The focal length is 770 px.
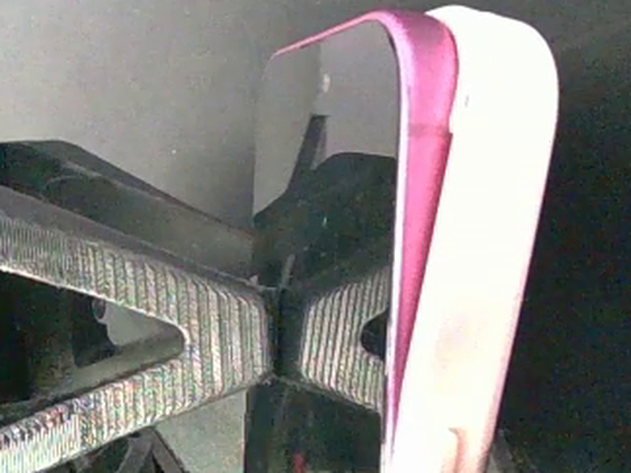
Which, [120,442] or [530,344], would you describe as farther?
[530,344]

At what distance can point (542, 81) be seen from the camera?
3.28 inches

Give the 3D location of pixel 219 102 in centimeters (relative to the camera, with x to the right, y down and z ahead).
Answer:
(-2.4, -3.4, 19.3)

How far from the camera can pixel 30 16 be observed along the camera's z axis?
0.303m

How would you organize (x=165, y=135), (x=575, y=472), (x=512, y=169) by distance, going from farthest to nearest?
1. (x=165, y=135)
2. (x=575, y=472)
3. (x=512, y=169)

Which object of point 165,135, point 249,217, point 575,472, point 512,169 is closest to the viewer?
point 512,169

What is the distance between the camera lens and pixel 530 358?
4.86 inches

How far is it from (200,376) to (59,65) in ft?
0.630

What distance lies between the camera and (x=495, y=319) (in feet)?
0.280

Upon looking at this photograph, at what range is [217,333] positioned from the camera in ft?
0.410

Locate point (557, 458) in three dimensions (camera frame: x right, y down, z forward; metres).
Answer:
(0.037, 0.034, 0.120)

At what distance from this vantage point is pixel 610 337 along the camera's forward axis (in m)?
0.113

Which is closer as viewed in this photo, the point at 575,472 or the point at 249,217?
the point at 575,472

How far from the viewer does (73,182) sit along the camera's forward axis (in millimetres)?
167

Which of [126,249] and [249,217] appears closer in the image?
[126,249]

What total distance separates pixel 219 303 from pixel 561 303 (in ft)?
0.176

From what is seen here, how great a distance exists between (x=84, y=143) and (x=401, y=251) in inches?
7.84

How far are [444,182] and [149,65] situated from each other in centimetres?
15.9

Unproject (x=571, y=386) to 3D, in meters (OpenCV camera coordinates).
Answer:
(0.039, 0.023, 0.118)

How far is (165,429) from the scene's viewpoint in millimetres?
221

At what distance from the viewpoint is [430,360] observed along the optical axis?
85mm

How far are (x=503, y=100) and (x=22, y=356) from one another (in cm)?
12.3
